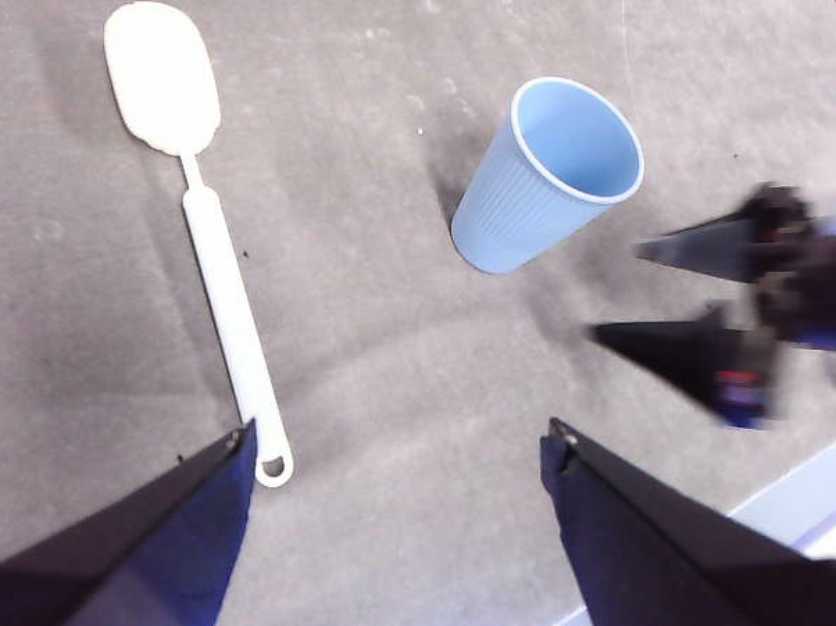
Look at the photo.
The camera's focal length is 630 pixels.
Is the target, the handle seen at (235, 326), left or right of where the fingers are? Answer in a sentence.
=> Measured against the claw, the handle seen at (235, 326) lies left.
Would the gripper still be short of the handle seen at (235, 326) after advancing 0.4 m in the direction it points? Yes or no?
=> no
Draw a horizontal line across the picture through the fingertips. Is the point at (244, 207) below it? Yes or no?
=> No.
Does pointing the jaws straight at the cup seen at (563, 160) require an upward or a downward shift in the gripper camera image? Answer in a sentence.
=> To point straight at the cup seen at (563, 160), the robot's hand shifts in its camera picture up.
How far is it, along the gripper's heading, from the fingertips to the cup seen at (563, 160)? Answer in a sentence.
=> In the pointing direction, the distance still to close between the jaws and the cup seen at (563, 160) is 0.280 m.
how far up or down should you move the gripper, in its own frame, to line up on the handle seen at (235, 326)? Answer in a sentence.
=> The TCP, moving up or down in the gripper's frame to center on the handle seen at (235, 326), needs to go 0.049 m down.
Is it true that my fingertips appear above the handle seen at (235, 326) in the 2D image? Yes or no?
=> No.
